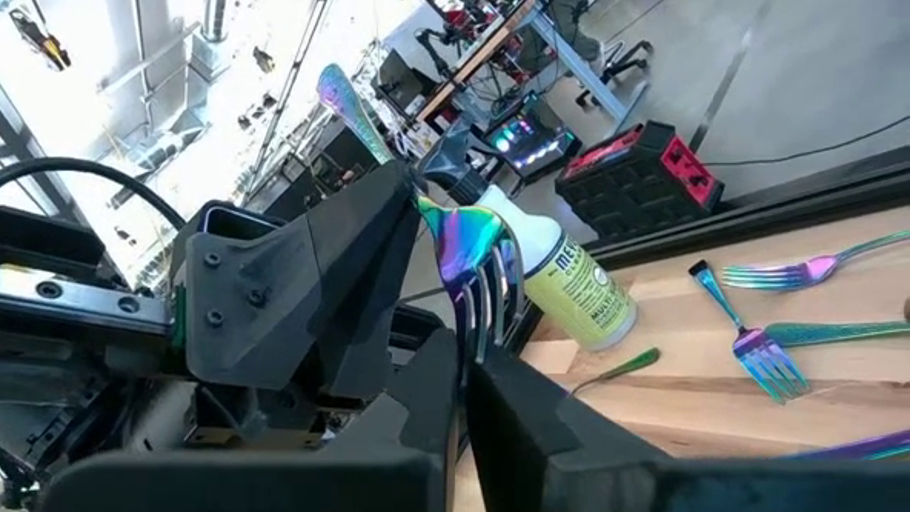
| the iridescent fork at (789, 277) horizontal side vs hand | right |
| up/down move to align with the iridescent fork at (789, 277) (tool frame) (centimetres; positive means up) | -8.0 |
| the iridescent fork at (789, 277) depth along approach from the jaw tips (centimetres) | 23.9 |
